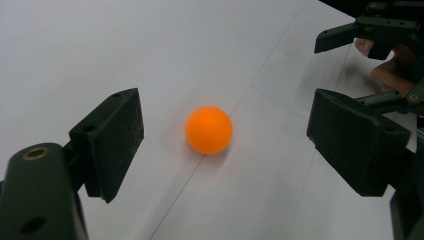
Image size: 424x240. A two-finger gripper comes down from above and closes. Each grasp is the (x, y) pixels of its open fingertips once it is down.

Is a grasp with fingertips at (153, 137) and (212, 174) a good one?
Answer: No

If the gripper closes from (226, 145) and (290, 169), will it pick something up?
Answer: No

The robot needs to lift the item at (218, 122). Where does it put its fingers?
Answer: [[174, 124], [236, 152]]

